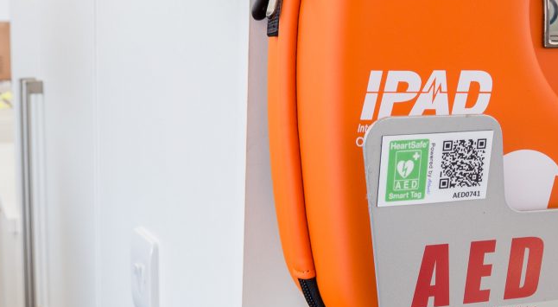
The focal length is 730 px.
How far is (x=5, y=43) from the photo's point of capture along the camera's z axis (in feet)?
11.9

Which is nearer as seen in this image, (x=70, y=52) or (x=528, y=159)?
(x=528, y=159)

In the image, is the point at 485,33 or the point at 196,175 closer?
the point at 485,33

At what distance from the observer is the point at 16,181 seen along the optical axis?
1850 mm

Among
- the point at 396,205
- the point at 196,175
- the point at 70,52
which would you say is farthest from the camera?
the point at 70,52

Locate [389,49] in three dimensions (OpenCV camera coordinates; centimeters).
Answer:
(7, -6, 47)

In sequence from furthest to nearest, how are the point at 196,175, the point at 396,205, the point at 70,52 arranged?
1. the point at 70,52
2. the point at 196,175
3. the point at 396,205

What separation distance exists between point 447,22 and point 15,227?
58.8 inches

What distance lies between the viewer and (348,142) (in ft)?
1.53

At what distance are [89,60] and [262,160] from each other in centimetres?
55

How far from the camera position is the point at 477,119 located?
49cm

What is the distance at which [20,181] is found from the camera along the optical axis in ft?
4.87

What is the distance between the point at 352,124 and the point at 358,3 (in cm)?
7

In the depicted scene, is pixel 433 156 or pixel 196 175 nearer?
pixel 433 156

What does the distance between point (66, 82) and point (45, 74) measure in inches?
8.3

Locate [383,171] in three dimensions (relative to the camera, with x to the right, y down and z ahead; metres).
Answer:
(0.06, 0.01, 0.47)

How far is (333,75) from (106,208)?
23.6 inches

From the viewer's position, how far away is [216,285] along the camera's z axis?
2.03 ft

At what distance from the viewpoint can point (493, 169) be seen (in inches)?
19.9

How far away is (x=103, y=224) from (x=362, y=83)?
63 centimetres

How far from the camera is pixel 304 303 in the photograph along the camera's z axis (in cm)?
60

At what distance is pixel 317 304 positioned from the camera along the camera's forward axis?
516 mm

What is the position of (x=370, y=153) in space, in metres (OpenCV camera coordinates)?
(0.05, 0.00, 0.46)
